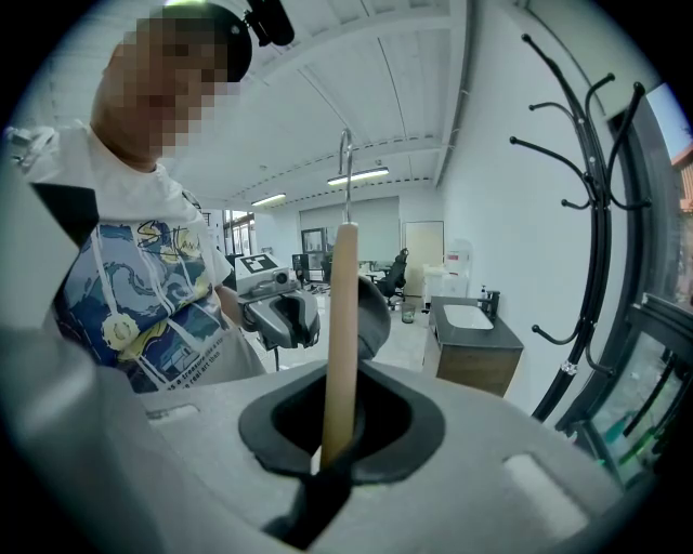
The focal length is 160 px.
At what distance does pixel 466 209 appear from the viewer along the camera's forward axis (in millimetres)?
1766

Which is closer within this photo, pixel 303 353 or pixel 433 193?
pixel 303 353

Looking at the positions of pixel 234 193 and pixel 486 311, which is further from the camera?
pixel 234 193

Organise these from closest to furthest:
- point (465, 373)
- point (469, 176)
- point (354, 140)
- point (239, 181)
1. point (465, 373)
2. point (469, 176)
3. point (354, 140)
4. point (239, 181)

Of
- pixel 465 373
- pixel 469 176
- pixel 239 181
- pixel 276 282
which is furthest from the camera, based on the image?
pixel 239 181

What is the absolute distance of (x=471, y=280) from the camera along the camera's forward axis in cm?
161.8

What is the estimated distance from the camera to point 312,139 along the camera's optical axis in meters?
2.086

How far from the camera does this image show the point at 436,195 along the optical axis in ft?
11.074

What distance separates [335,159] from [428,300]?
3096mm

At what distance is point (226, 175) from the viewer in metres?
2.724

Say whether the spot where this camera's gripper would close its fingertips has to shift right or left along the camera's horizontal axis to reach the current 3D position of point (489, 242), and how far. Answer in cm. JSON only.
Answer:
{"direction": "right", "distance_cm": 127.0}

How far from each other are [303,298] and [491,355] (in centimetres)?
96.6

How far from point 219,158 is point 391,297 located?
4131 millimetres

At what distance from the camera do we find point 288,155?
248.2 centimetres

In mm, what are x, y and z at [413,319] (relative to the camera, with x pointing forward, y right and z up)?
(2575, 1079, -692)

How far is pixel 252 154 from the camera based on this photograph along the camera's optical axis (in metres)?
2.217

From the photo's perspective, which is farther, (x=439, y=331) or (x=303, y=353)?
(x=303, y=353)

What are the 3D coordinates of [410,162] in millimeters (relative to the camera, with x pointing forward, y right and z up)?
(2784, 1266, 2340)

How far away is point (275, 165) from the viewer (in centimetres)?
275.5

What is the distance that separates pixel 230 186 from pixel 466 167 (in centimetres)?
485.0

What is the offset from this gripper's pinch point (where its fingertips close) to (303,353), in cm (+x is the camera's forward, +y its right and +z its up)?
(176.2, -54.1, -87.0)

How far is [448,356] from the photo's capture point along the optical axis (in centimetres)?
73.4

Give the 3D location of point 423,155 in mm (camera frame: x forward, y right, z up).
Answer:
(2452, 1403, 2289)

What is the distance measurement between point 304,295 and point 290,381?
6.69 inches

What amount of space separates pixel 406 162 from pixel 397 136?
846 millimetres

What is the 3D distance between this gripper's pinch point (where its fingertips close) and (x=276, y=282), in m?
0.168

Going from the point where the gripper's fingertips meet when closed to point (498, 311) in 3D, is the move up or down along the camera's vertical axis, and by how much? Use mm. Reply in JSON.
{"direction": "down", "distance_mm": 187}
